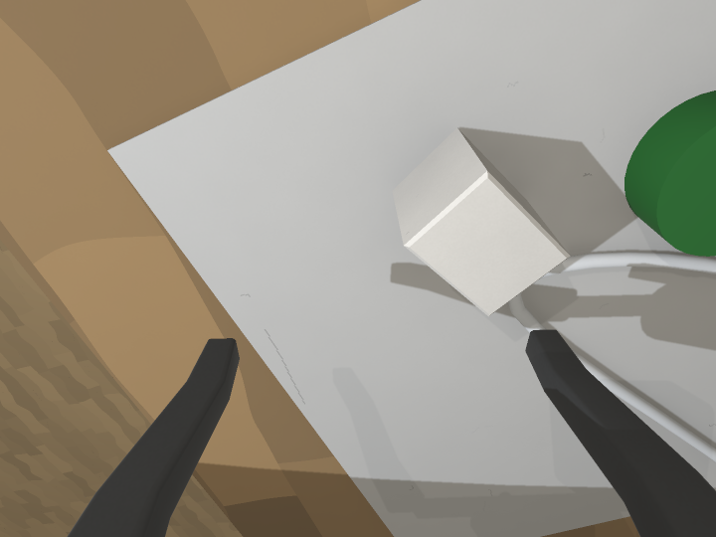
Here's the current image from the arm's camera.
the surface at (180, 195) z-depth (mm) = 170
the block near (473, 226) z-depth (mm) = 132
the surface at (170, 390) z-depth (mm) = 228
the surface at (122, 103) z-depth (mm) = 154
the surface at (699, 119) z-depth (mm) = 145
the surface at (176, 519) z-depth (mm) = 1750
